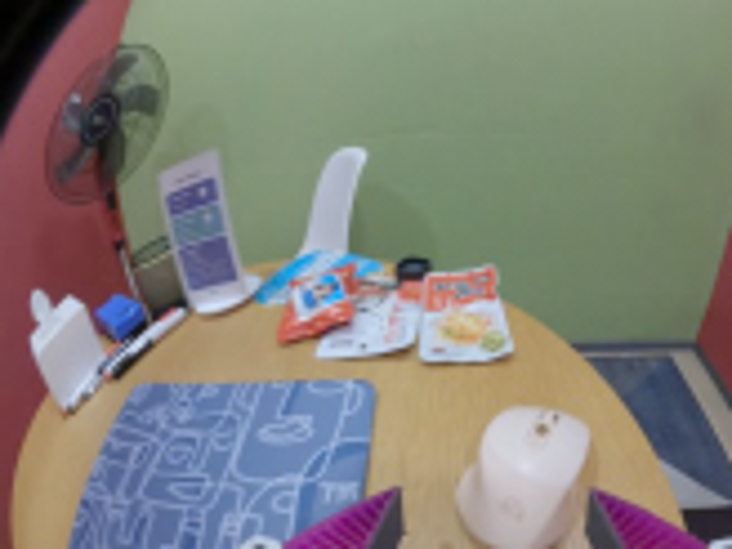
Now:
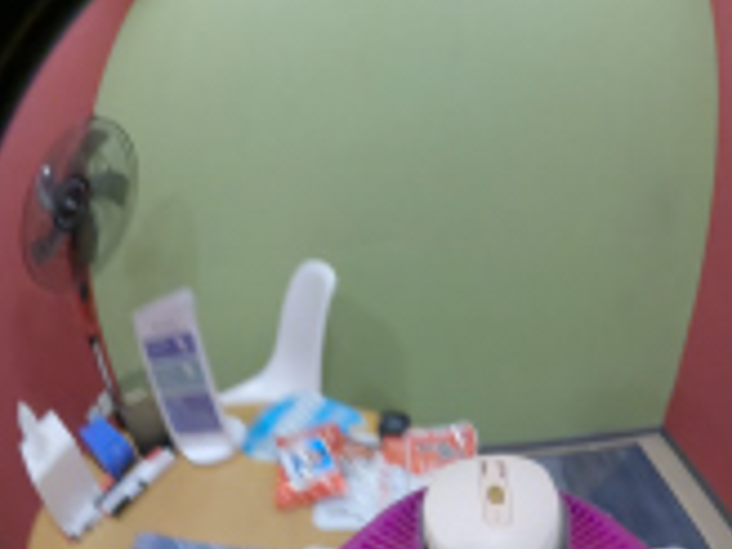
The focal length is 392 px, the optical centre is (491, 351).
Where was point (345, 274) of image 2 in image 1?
[376, 156]
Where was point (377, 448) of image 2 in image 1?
[392, 288]
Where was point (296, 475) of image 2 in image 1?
[304, 309]
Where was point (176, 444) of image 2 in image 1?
[189, 301]
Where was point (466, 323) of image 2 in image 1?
[501, 213]
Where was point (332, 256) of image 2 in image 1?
[364, 142]
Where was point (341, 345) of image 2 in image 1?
[373, 234]
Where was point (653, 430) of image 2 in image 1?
[686, 345]
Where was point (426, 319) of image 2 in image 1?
[460, 207]
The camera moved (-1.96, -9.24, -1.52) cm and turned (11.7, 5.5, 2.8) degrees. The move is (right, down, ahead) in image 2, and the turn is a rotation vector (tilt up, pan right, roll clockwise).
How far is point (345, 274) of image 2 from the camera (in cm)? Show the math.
Match in image 1: (376, 156)
Lens distortion: too large to triangulate
Estimated depth: about 109.7 cm
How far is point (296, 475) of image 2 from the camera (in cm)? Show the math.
Match in image 1: (304, 309)
Lens distortion: too large to triangulate
Estimated depth: about 36.1 cm
